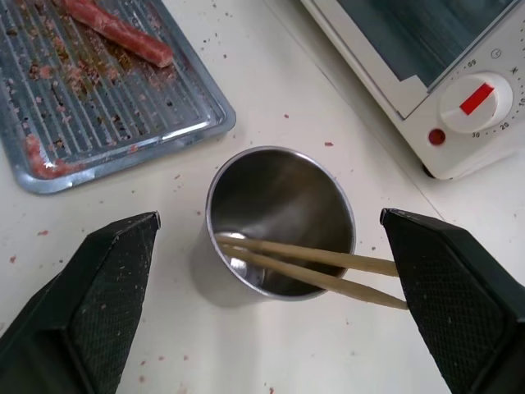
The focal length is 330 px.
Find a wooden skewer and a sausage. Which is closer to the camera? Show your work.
Wooden skewer: pixel (334, 260), depth ≈ 14.3 cm
Sausage: pixel (146, 47), depth ≈ 24.7 cm
Compare the depths: 14.3 < 24.7
Closer: wooden skewer
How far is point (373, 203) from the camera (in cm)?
26.6
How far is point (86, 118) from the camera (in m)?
0.220
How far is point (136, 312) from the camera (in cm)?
8.3
